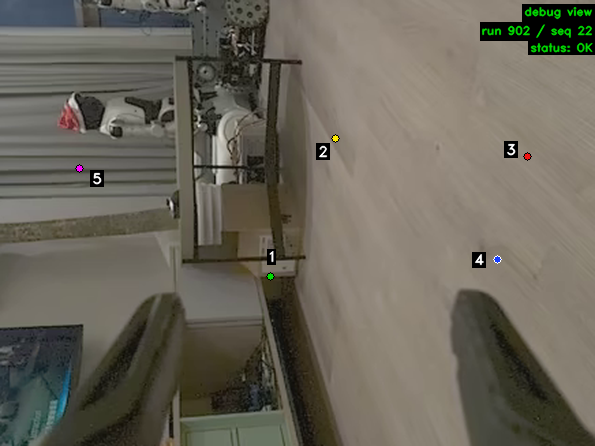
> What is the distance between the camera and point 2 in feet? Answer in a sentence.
Seen from the camera, point 2 lies at a depth of 6.5ft.
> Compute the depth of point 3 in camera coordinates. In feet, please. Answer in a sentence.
The distance from the camera to point 3 is 3.0ft.
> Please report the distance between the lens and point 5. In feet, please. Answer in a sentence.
The depth of point 5 is 12.9ft.
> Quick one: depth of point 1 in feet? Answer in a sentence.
The z-distance from the camera to point 1 is 8.8ft.
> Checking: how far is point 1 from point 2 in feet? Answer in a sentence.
Point 1 and point 2 sit about 2.8ft from each other.
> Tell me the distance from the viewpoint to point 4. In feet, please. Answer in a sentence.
Along the camera's viewing axis, point 4 is 3.3ft out.
